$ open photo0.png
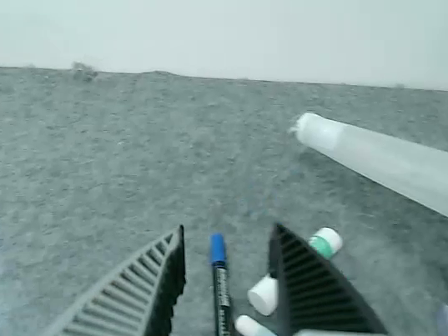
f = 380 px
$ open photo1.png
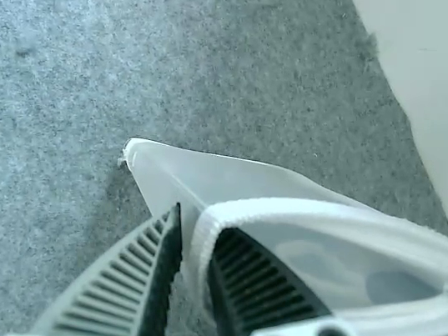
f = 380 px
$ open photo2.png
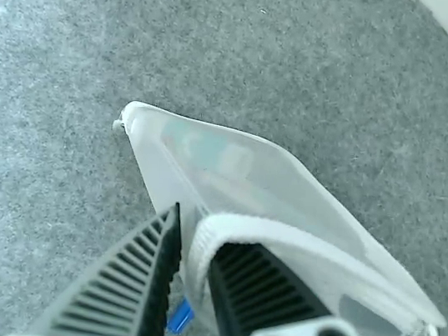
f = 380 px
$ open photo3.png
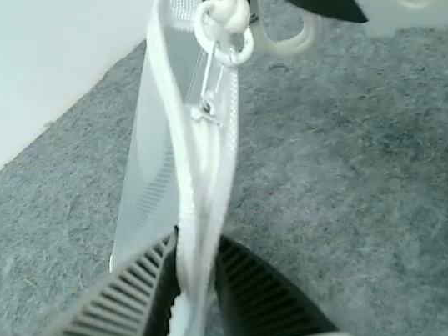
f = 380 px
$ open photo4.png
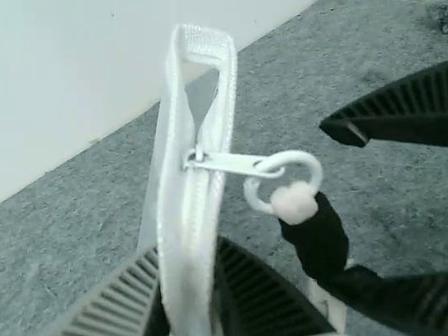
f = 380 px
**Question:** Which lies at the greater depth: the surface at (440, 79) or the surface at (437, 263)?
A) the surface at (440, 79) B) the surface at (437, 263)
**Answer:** B

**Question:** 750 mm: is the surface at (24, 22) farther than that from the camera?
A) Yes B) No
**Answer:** B

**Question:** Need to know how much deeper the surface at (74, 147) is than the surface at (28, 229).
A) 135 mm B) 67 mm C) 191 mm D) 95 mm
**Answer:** D

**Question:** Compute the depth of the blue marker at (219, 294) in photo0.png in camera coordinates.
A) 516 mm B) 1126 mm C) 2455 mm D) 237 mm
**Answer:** D

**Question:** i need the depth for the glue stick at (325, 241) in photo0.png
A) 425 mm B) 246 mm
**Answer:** B

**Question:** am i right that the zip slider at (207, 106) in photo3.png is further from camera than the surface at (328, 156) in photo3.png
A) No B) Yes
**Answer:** A

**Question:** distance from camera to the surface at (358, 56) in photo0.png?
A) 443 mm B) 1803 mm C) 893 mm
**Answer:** A

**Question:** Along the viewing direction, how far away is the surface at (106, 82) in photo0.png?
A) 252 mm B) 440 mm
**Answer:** B

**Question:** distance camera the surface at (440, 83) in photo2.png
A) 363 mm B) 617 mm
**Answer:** A

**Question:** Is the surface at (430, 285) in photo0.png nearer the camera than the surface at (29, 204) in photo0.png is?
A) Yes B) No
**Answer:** A

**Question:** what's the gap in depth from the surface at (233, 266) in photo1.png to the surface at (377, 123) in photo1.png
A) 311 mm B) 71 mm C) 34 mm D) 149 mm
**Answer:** A

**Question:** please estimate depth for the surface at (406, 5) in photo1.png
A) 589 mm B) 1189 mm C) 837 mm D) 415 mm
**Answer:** D

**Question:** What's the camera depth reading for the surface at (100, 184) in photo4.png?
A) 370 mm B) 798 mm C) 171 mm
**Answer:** A

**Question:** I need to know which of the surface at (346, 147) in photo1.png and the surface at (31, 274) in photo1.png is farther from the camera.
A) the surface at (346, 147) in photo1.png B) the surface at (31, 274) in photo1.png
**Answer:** A

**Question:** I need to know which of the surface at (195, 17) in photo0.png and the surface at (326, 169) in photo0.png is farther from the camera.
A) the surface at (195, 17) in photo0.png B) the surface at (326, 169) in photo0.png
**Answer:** A

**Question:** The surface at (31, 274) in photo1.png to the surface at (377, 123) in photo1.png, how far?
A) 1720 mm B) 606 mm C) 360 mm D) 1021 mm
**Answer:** C

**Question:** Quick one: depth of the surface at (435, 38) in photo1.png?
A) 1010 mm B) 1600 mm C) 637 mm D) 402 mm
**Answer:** D

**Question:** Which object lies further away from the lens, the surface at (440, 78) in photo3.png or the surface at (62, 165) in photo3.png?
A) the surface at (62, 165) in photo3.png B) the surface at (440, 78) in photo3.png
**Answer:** A

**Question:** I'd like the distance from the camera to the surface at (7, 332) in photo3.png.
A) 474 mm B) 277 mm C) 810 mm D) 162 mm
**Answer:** B

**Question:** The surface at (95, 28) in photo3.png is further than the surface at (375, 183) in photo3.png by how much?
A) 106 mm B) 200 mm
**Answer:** B

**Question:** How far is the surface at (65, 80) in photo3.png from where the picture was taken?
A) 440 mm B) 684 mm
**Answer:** A

